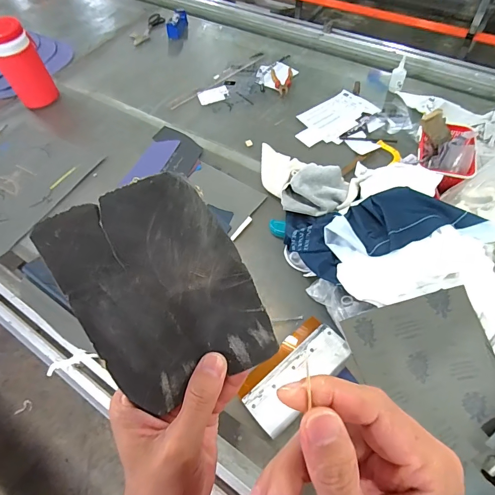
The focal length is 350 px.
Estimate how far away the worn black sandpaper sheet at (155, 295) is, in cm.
23.3
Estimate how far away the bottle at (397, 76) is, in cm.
116.9
